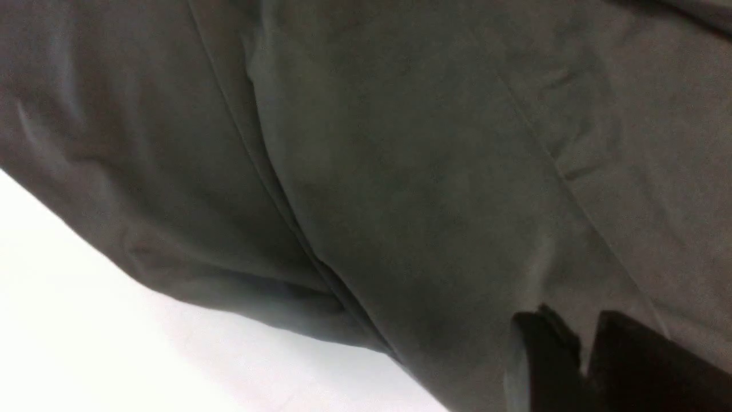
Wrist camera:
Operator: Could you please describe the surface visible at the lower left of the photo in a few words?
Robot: A plain, bright white surface
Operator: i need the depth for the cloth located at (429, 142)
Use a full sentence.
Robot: The cloth located at (429, 142) sits 26.7 cm from the camera.
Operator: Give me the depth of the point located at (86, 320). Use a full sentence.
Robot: The estimated depth of the point located at (86, 320) from the camera is 29.8 cm.
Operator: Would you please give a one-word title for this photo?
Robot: Fabric
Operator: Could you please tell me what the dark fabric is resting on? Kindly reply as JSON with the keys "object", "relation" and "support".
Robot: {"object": "dark fabric", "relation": "on", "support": "white surface"}
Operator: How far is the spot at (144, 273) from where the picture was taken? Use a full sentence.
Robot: The spot at (144, 273) is at a depth of 28.8 cm.
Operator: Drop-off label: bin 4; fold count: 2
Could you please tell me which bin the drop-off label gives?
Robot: Bin 4
